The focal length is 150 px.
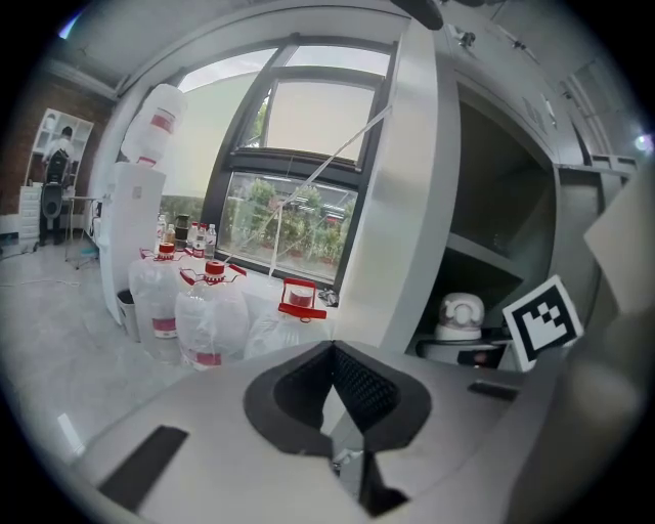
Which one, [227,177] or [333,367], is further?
[227,177]

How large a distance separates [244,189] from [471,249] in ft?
3.710

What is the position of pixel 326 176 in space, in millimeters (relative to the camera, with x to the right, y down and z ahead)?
(-14, -488, 791)

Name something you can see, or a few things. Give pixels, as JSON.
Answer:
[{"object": "cup", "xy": [460, 313]}]

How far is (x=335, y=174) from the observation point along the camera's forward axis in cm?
78.4

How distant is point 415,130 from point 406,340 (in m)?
0.278

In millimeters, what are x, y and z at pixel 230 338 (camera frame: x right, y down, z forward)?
(-305, 230, 404)

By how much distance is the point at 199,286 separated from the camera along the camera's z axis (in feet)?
1.208

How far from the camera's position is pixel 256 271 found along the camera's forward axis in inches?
34.09

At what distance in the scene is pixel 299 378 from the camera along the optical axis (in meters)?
0.069

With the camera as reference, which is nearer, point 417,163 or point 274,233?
point 417,163

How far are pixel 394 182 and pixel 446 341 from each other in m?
0.255

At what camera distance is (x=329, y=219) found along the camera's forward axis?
87.4 cm

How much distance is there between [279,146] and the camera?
81.7cm

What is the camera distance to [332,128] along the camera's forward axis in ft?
2.541

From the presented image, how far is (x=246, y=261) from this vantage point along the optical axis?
0.862 meters

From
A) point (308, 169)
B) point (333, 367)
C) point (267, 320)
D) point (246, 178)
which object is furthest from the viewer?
point (246, 178)

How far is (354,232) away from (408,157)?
632mm
